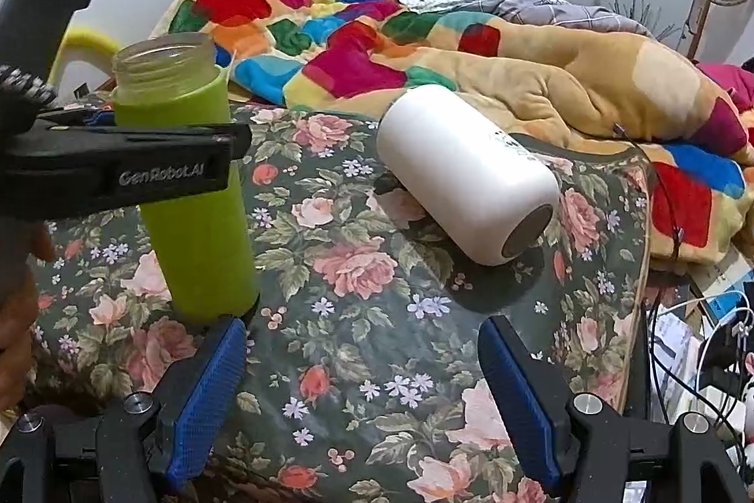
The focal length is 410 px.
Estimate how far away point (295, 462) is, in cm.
20.7
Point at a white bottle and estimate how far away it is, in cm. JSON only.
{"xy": [468, 174], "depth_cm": 24.8}
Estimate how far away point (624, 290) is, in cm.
32.5
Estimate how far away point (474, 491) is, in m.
0.188
